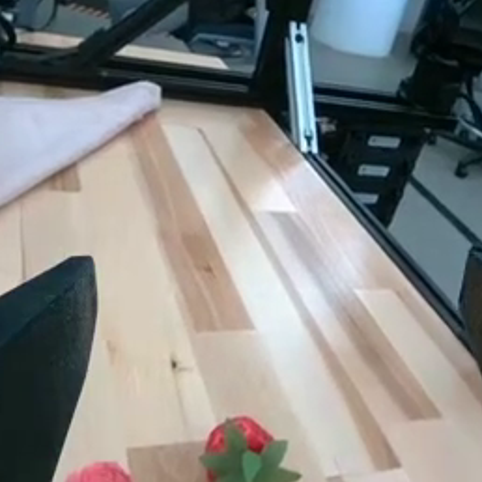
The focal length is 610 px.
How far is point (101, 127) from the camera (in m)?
0.541
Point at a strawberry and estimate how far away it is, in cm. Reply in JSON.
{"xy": [243, 451], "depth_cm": 25.0}
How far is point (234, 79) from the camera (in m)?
0.736
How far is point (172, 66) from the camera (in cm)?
70.9
